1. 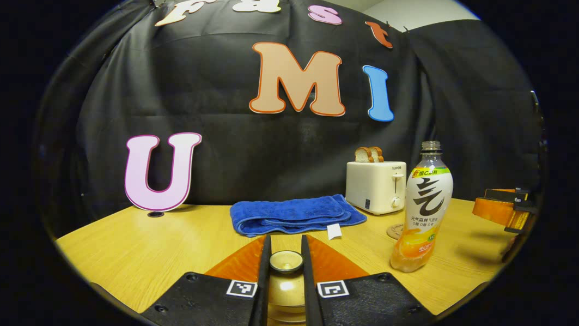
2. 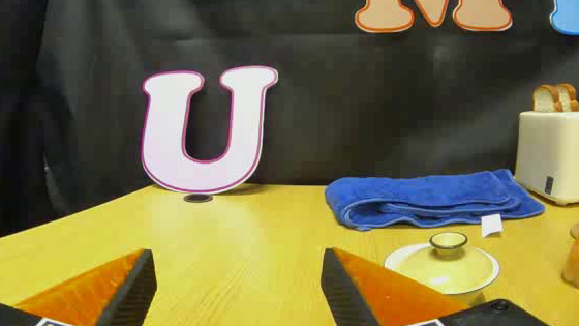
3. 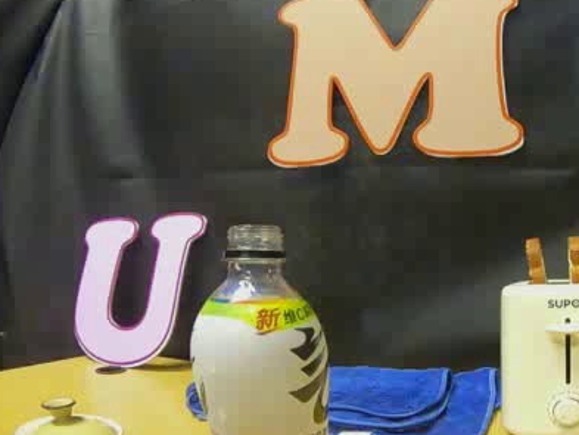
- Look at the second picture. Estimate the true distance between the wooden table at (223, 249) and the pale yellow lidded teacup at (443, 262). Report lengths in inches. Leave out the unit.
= 10.2
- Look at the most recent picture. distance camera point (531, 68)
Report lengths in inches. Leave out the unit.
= 21.9
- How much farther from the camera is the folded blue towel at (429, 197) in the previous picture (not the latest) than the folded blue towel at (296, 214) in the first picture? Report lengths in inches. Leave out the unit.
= 2.8
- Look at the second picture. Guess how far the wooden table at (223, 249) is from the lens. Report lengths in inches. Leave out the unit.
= 14.9
